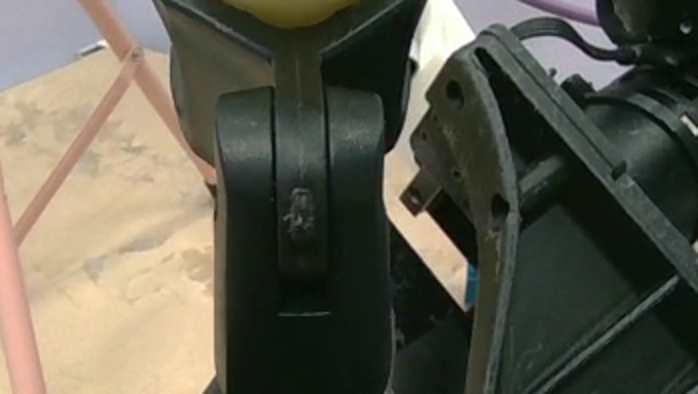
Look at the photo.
**Question:** Given 70 centimetres, is the point at x=147, y=7 nearer the camera than that?
**Answer:** No.

**Question:** Check whether the point at x=181, y=353 lies at a greater depth than the point at x=255, y=135.
**Answer:** Yes.

**Question:** So how far away from us is the point at x=299, y=241 in this picture?
**Answer:** 9.2 centimetres.

**Question:** What's the straight distance from the point at x=679, y=355 over to the point at x=299, y=241?
**Answer:** 14.1 centimetres.

**Question:** How far do you reckon the point at x=255, y=135 is from the point at x=195, y=229?
**Answer:** 51.9 centimetres.

**Question:** distance from camera to the point at x=679, y=355?
**Answer:** 20.1 centimetres.

**Question:** Find the depth of the point at x=195, y=229.
**Answer:** 60.2 centimetres.

